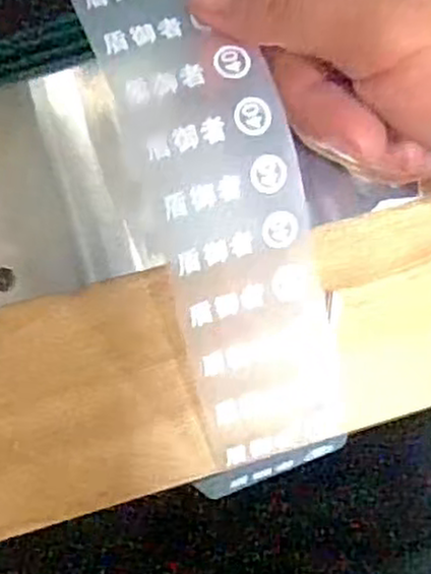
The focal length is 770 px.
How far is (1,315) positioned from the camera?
23.0 centimetres

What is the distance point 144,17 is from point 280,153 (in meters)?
0.054

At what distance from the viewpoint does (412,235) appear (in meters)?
0.261

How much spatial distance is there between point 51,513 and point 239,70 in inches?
5.56

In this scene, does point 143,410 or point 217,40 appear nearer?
point 217,40

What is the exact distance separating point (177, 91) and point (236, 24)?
0.078 feet

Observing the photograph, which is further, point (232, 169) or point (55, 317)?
point (55, 317)

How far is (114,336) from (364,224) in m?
0.089

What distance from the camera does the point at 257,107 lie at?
21.4cm

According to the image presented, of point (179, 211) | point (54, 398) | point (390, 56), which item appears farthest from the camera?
point (54, 398)

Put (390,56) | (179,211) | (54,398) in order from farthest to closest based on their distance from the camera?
(54,398)
(179,211)
(390,56)

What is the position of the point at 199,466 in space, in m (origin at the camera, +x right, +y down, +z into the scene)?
(-0.005, 0.056, 0.239)

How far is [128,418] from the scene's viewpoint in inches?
9.36

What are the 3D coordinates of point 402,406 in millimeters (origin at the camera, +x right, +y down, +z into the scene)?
(61, 39, 256)

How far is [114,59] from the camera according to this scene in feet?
0.689

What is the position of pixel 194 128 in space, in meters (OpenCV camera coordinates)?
(-0.006, -0.043, 0.209)

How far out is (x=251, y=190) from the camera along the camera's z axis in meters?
0.216

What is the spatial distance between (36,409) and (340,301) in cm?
10.3

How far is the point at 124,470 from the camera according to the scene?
235mm

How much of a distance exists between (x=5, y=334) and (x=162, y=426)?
0.185 feet

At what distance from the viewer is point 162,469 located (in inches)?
9.34

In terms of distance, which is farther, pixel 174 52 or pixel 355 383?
pixel 355 383

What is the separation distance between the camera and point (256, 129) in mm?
214
